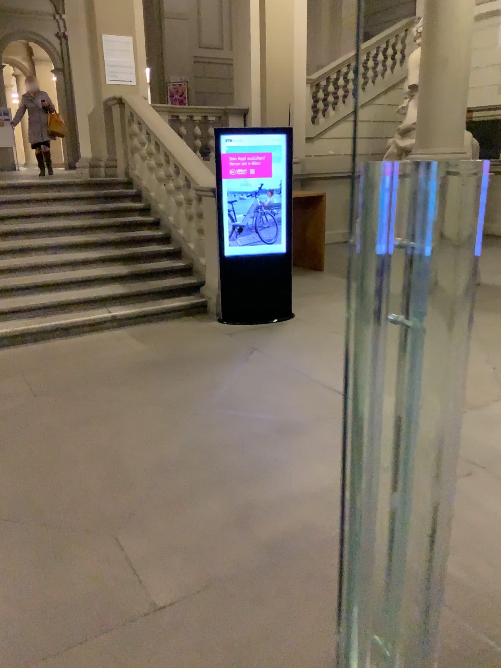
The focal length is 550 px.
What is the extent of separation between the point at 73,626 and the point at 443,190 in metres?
1.89

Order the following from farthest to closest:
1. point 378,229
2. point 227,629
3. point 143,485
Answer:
1. point 143,485
2. point 227,629
3. point 378,229

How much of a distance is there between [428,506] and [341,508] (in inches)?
66.0

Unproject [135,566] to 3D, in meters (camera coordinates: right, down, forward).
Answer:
(-0.45, 0.95, 2.19)

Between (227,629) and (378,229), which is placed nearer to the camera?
(378,229)

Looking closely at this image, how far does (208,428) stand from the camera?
3.33m

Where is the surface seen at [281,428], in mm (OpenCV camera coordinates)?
(194, 606, 3314)

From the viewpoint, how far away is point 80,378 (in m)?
4.13

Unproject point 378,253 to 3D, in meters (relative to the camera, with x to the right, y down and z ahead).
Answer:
(0.22, -0.12, 0.94)

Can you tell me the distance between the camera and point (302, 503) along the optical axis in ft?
8.45

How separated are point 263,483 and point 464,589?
1027 mm

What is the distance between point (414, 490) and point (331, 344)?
3.77 meters

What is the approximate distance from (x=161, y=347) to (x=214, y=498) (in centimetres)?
230

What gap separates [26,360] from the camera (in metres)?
4.55

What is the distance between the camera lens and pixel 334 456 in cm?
295

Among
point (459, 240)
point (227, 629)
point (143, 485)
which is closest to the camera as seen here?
point (459, 240)

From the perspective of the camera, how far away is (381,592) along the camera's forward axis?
2014mm

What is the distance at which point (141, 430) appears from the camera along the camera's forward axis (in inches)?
130

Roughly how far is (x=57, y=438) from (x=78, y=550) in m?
1.06

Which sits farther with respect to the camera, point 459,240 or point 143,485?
point 143,485

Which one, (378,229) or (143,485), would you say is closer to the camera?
(378,229)

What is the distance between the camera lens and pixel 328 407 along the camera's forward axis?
11.7 ft

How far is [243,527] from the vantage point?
2.42m
